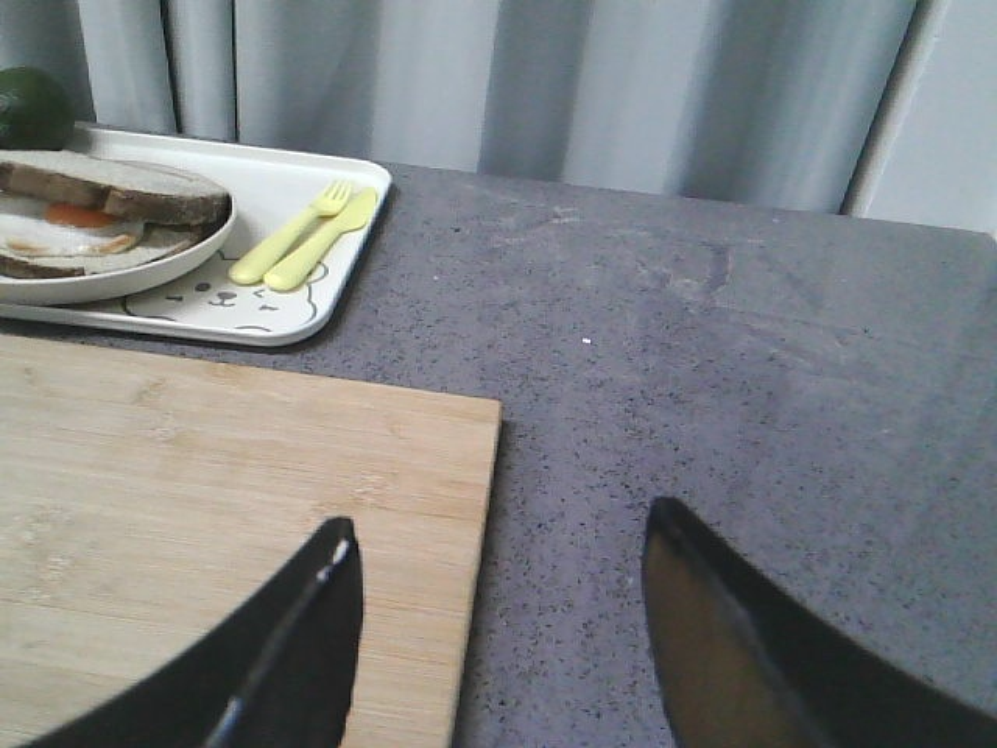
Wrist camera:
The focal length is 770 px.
Query: Which side should I shove the top bread slice at (153, 194) from, right or left, so it slides out of the frame across the more distant side edge?
Result: Left.
Query: If this photo were flipped top to bottom, which half would the part of the wooden cutting board at (164, 479) appear in, right or left?
Result: Left.
